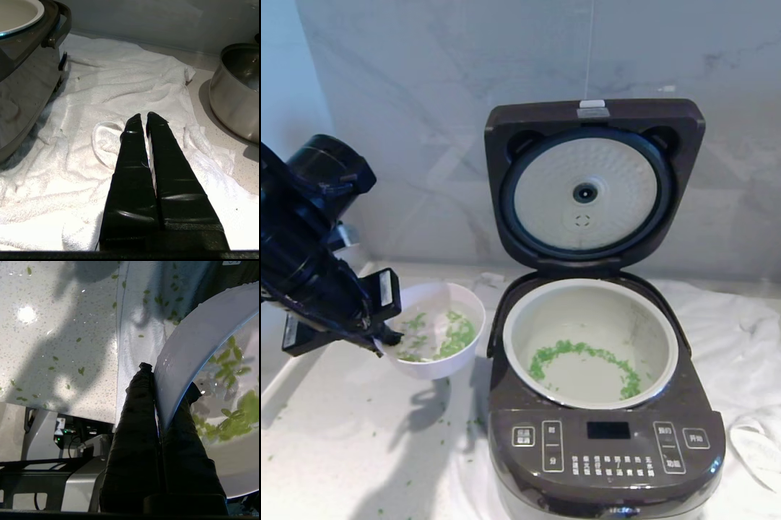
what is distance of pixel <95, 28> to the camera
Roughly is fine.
Approximately 652 mm.
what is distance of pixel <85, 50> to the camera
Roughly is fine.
Approximately 572 mm.
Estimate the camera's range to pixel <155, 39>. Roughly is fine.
Approximately 661 mm.
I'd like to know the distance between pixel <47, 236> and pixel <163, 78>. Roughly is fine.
Approximately 389 mm.
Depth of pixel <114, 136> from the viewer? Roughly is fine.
Approximately 373 mm.
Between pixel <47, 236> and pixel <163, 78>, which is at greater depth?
Pixel <163, 78>.
